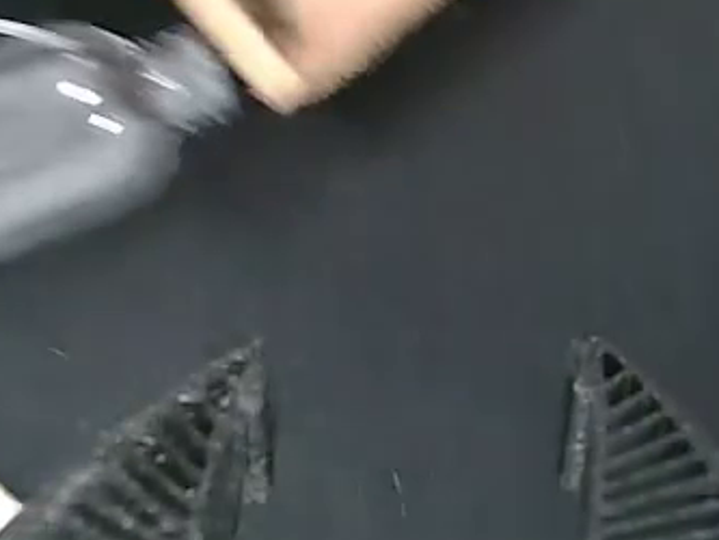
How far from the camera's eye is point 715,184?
0.275 meters

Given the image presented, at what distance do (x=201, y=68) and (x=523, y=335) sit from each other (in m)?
0.117

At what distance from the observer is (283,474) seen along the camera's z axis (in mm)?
267

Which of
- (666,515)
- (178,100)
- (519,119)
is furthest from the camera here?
(519,119)

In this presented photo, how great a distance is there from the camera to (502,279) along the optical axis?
10.51 inches

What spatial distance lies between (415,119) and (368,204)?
25 millimetres

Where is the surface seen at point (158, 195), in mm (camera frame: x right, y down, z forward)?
(-50, -19, 243)

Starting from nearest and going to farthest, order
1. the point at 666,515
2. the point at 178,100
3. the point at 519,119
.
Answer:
the point at 666,515 < the point at 178,100 < the point at 519,119

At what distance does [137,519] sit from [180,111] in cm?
13.3

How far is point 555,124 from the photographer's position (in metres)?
0.261

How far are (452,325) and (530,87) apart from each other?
0.067 meters

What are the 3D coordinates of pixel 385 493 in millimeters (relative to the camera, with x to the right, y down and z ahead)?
(7, 63, 275)

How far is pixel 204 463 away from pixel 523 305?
6.75 inches

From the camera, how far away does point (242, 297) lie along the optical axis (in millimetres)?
253

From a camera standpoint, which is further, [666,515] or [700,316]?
[700,316]

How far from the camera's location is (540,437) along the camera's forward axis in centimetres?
28.1

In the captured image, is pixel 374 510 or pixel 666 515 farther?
pixel 374 510

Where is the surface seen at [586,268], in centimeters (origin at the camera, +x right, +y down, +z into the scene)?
(6.3, 0.0, 27.2)

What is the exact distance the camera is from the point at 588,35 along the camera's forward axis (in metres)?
0.258

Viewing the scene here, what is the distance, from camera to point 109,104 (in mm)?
209

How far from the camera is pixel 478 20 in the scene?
0.250m

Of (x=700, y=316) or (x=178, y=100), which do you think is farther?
(x=700, y=316)

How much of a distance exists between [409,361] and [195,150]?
8.1 centimetres
